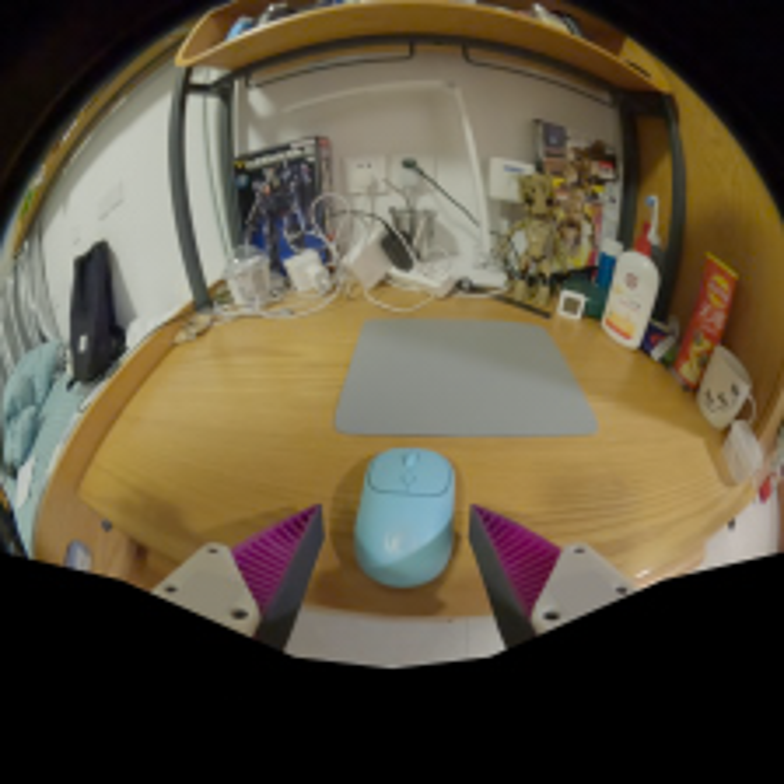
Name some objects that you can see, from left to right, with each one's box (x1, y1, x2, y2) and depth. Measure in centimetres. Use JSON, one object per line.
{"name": "white power adapter", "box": [287, 248, 329, 290], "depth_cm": 51.0}
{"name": "gray mouse pad", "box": [336, 318, 598, 438], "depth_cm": 32.9}
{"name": "white wall socket", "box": [343, 154, 388, 196], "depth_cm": 49.9}
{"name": "white power adapter", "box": [343, 228, 392, 290], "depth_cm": 48.1}
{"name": "light blue computer mouse", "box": [354, 448, 455, 588], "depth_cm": 17.4}
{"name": "white wall socket", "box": [388, 154, 438, 192], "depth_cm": 50.0}
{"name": "white power strip", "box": [388, 266, 455, 298], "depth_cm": 45.8}
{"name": "gold robot figurine", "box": [511, 175, 556, 308], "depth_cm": 39.2}
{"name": "small white square clock", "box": [556, 290, 588, 318], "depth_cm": 42.2}
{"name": "white lotion bottle", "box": [602, 252, 662, 350], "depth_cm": 30.9}

